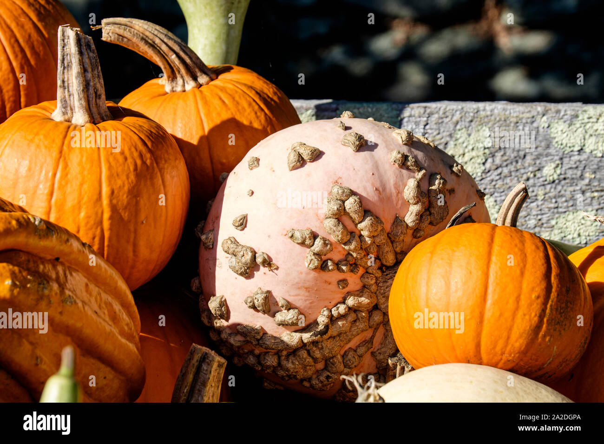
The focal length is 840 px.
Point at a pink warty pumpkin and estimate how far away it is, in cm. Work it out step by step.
Position in the image: (322, 247)
Edges: (240, 363), (404, 131)
Span in pixels = sqrt((404 - 240)^2 + (363 - 131)^2) = 284 px
Physical span ≈ 25.9 cm
Depth = focal length * physical span / span in pixels = 840 * 25.9 / 284 = 76.6 cm
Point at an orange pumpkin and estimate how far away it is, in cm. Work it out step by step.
Position in the image: (200, 105)
Edges: (114, 18), (247, 150)
Span in pixels = sqrt((247 - 114)^2 + (150 - 18)^2) = 187 px
Physical span ≈ 20.3 cm
Depth = focal length * physical span / span in pixels = 840 * 20.3 / 187 = 91.2 cm
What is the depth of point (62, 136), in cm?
76.8
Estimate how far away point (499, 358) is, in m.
0.669
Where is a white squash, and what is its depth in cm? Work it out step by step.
Position in the image: (459, 387)
Edges: (348, 379), (571, 401)
Span in pixels = sqrt((571 - 348)^2 + (401 - 379)^2) = 224 px
Physical span ≈ 16.6 cm
Depth = focal length * physical span / span in pixels = 840 * 16.6 / 224 = 62.3 cm
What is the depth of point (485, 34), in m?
1.196
